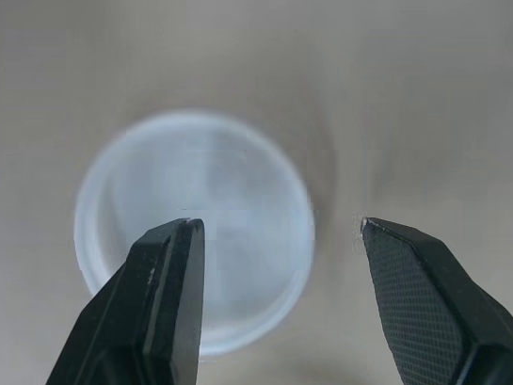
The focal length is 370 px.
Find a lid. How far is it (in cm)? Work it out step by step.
Pixel: (236, 251)
Opposite edges: (91, 166), (304, 285)
Span in the image = √((304 − 91)² + (285 − 166)²) = 244 px
Physical span ≈ 7.4 cm
Distance from the camera = focal length × physical span ÷ span in the image = 370 × 7.4 ÷ 244 = 11.2 cm
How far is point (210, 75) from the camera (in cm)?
11.1
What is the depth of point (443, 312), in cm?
6.3
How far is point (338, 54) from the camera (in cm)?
11.1
